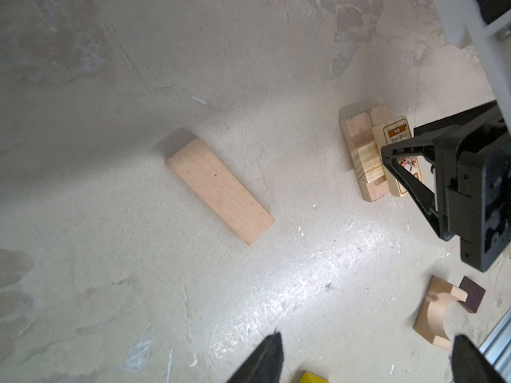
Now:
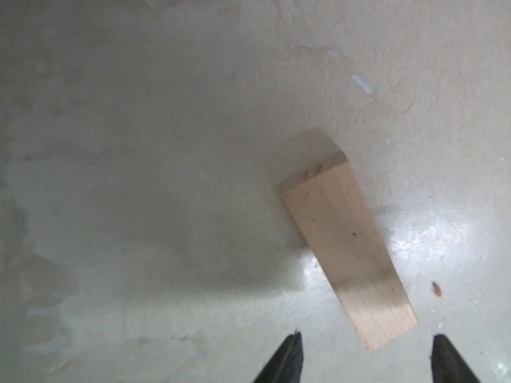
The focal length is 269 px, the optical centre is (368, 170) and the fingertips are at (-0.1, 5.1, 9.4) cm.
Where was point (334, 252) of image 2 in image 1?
[206, 188]
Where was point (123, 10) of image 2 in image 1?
[40, 89]
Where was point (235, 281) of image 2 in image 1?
[149, 232]
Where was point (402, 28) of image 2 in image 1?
[213, 68]
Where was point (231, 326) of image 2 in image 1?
[154, 264]
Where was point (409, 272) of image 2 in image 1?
[266, 199]
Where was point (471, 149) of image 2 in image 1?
[277, 121]
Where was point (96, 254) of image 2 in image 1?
[44, 237]
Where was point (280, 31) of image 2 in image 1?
[141, 83]
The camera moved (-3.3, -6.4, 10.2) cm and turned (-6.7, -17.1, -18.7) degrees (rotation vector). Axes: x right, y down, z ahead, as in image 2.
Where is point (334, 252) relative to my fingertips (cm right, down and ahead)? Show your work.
Same point in image 1: (206, 188)
Lens distortion: small
Corrected for the turn = (206, 188) rotated by (6.7, 17.1, 18.7) degrees = (306, 122)
Disparity in y = 122 − 252 = -130 px
Pixels from centre = 122 − 170 = -48 px
Depth = (focal length × move down − pixels from centre × move ahead) ÷ disparity = (269 × (-6.4) − (-48) × 10.2) ÷ (-130) = (-1721.6 − (-489.6)) ÷ (-130) = -1232 ÷ (-130) = 9.5 cm
Right of the camera ≈ -1.2 cm
Down from the camera ≈ 2.7 cm
From the fingertips = (right, down, depth) − fingertips = (-1.2, 2.7, 9.5) − (-0.1, 5.1, 9.4) = (-1.1, -2.4, 0.1) cm
If I closed now, would that point be between the fingertips? no
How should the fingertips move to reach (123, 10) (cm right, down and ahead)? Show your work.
Same point in image 1: (40, 89)
Lens distortion: small
Corrected for the turn = (40, 89) rotated by (6.7, 17.1, 18.7) degrees = (214, 5)
Disparity in x = 214 − 123 = 91 px
Pixels from centre = 214 − 368 = -154 px
Depth = (focal length × move right − pixels from centre × move ahead) ÷ disparity = (269 × (-3.3) − (-154) × 10.2) ÷ 91 = (-887.7 − (-1570.8)) ÷ 91 = 683.1 ÷ 91 = 7.5 cm
Right of the camera ≈ -6.8 cm
Down from the camera ≈ -4.2 cm
From the fingertips = (right, down, depth) − fingertips = (-6.8, -4.2, 7.5) − (-0.1, 5.1, 9.4) = (-6.7, -9.3, -1.9) cm
If I closed now, would that point be between the fingertips? no
